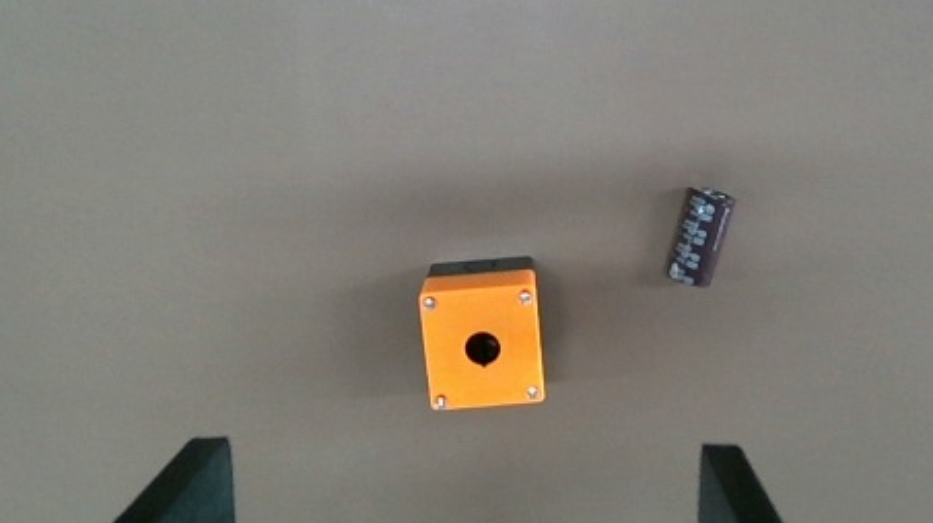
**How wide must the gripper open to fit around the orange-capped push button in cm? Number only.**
7.1

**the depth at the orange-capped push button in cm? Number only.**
48.9

